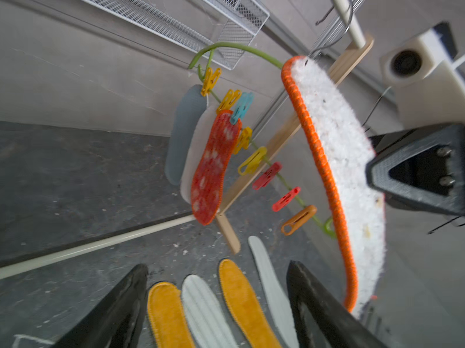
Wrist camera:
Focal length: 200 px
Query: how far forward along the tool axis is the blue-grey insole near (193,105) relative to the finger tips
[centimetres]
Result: 34.5
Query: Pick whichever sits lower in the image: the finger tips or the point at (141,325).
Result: the point at (141,325)
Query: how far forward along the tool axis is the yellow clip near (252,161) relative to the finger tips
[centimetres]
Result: 22.7
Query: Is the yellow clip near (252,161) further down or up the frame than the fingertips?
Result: up
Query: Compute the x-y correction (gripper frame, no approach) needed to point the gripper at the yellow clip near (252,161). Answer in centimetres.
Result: right by 5.6; down by 4.9
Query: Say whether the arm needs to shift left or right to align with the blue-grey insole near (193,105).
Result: left
